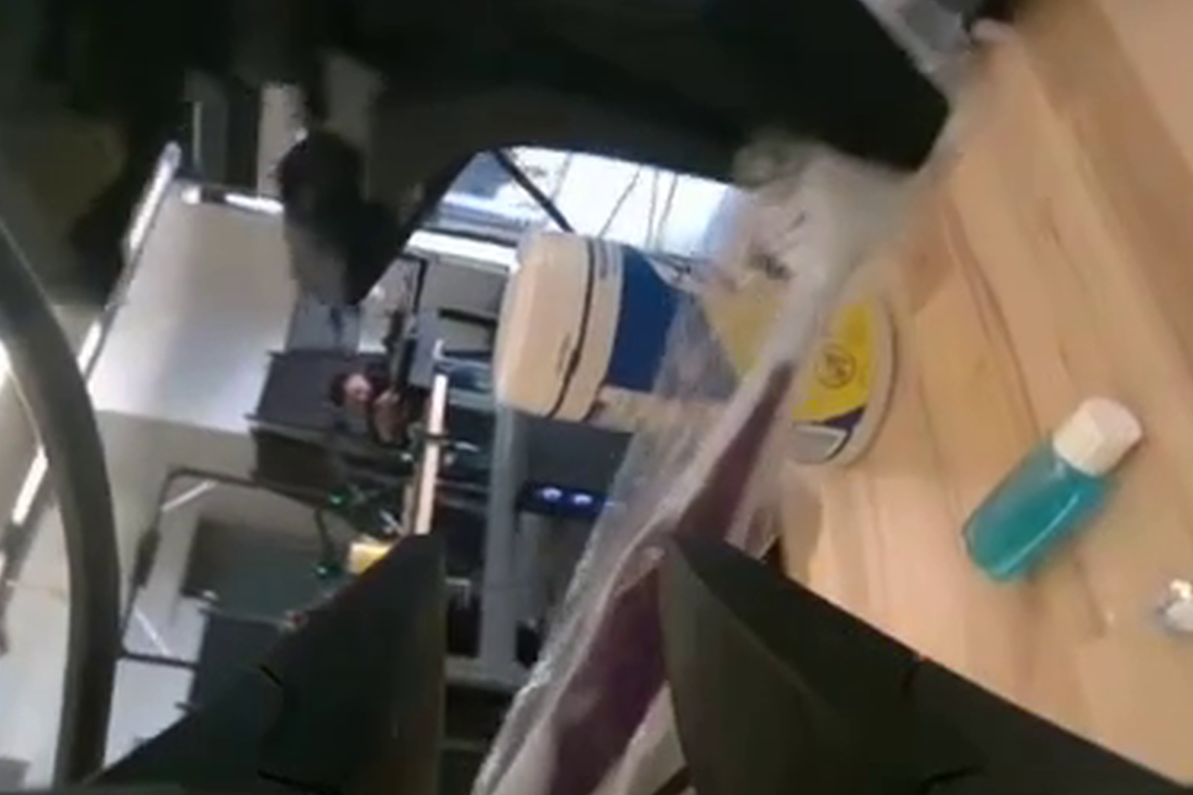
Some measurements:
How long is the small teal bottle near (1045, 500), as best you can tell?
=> about 9.0cm
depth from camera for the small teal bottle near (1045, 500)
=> about 40.4cm
